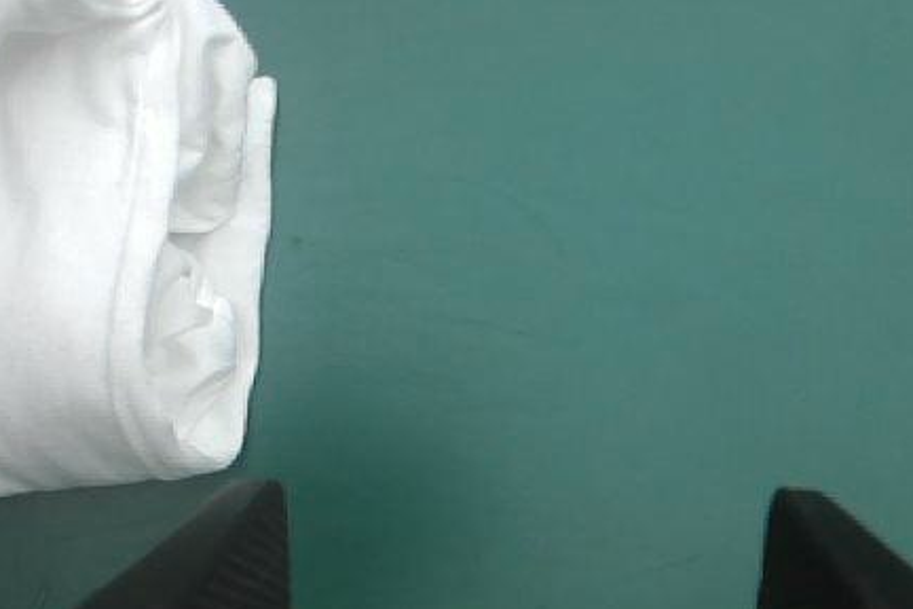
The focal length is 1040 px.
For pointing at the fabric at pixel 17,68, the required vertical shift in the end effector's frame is up.
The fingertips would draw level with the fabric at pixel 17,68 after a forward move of 15 cm.
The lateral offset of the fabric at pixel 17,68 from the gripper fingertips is 12 cm to the left.
